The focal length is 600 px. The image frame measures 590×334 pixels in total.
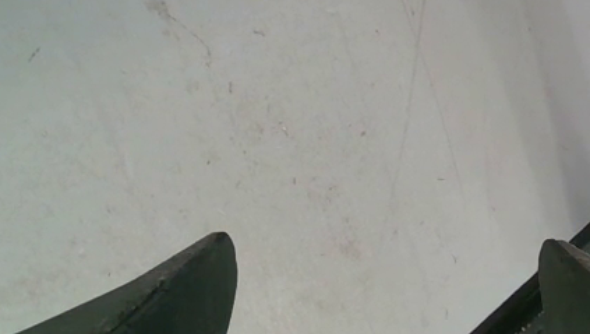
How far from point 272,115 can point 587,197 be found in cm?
34.6

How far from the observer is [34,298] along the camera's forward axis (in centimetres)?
27.2

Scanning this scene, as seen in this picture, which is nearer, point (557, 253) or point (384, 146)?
point (557, 253)

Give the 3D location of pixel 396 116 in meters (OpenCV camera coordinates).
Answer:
(0.069, -0.034, 0.398)

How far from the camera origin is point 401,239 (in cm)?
39.2

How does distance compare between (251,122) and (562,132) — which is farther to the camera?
(562,132)

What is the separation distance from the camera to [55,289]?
0.276m

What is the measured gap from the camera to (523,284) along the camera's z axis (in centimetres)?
46.4

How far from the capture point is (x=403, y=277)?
391 mm

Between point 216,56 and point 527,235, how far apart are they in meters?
0.296

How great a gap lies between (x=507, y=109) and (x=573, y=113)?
10.6 cm

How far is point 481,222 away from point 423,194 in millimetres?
68

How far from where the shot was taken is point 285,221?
343 millimetres

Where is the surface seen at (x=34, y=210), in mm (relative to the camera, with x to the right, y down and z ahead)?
(-109, 19, 274)

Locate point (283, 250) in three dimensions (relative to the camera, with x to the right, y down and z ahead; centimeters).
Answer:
(-0.5, 4.7, 34.1)

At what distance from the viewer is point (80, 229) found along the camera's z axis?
0.284m

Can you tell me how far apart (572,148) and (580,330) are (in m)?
0.461

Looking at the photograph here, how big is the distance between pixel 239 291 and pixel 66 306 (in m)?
0.084

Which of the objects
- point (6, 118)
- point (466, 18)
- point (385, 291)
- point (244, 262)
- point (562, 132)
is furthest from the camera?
point (562, 132)

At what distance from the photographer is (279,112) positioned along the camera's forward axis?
13.64 inches

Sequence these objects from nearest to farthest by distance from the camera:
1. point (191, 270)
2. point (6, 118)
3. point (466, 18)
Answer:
point (191, 270), point (6, 118), point (466, 18)

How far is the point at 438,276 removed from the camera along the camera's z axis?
409 millimetres

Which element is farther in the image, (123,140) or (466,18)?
(466,18)
